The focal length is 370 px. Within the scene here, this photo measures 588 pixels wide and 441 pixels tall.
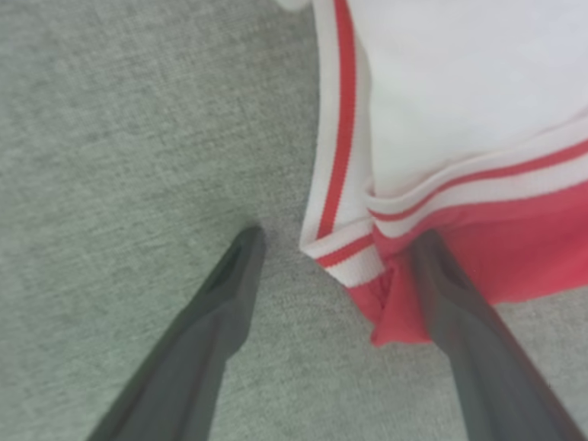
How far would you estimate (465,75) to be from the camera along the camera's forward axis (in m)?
0.079

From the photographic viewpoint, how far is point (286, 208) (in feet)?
0.314

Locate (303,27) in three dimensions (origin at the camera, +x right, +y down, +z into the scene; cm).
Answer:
(0.2, -4.2, 8.1)

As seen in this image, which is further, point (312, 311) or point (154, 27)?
point (312, 311)

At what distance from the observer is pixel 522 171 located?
8.5 cm

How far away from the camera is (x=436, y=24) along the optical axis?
0.076 meters

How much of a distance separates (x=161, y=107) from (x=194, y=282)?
4.5 centimetres

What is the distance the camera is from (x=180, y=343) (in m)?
0.073

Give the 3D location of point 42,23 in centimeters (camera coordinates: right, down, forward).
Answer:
(-5.3, -4.1, 8.4)

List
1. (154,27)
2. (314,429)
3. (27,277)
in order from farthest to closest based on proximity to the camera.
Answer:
(314,429) → (27,277) → (154,27)

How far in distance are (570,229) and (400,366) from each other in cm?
6.5

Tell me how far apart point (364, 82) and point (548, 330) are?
9.7 cm

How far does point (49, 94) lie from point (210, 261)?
0.170ft

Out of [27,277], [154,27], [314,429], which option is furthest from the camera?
[314,429]

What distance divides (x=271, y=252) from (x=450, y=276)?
0.046 meters

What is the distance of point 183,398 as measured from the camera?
7.0 centimetres

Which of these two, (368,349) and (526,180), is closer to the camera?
(526,180)

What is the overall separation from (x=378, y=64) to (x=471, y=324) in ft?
0.191

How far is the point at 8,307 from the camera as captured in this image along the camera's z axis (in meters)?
0.108

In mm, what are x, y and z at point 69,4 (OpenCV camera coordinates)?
(-46, -45, 82)

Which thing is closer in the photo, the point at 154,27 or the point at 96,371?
the point at 154,27

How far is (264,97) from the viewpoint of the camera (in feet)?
0.283

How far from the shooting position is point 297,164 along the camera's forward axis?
9.2 centimetres
